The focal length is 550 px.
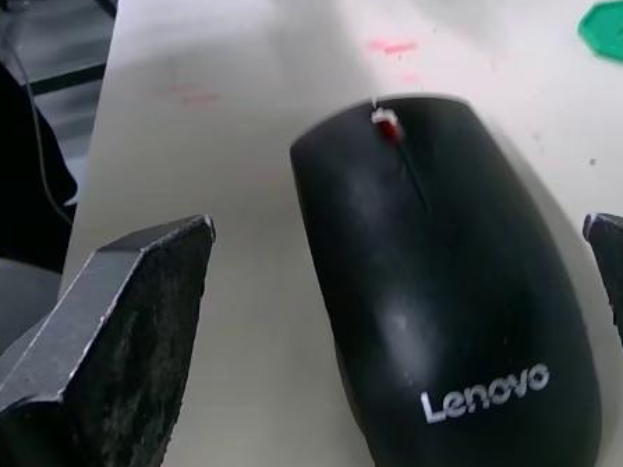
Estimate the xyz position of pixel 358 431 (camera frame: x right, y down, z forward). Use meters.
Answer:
(0.012, 0.048, 0.136)

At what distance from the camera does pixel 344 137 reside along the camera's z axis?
6.42 inches

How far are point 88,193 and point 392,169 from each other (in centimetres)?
12.1

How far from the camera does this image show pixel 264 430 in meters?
0.139

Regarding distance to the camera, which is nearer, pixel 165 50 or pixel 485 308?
pixel 485 308

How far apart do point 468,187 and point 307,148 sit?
53 millimetres

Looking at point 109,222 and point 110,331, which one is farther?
point 109,222

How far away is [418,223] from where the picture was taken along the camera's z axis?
0.448 feet

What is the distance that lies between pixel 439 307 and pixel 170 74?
0.607 ft

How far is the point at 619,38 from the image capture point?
21.3cm

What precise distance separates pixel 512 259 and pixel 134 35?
236mm

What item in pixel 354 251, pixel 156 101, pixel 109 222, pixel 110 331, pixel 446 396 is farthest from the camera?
pixel 156 101

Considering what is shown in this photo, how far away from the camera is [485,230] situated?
133mm

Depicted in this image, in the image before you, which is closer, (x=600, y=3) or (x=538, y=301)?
(x=538, y=301)

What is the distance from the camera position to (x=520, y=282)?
124 millimetres

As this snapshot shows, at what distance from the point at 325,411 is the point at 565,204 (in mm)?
98

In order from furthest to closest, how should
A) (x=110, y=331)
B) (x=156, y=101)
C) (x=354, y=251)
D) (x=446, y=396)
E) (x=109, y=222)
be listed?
(x=156, y=101) > (x=109, y=222) > (x=354, y=251) > (x=446, y=396) > (x=110, y=331)

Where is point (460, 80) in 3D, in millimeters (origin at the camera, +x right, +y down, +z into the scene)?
(61, -63, 217)

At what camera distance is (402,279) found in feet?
0.421

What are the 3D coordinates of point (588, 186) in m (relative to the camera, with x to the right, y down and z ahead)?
(0.090, -0.015, 0.171)

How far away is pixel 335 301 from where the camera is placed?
0.459ft

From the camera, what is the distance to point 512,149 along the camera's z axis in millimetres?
187
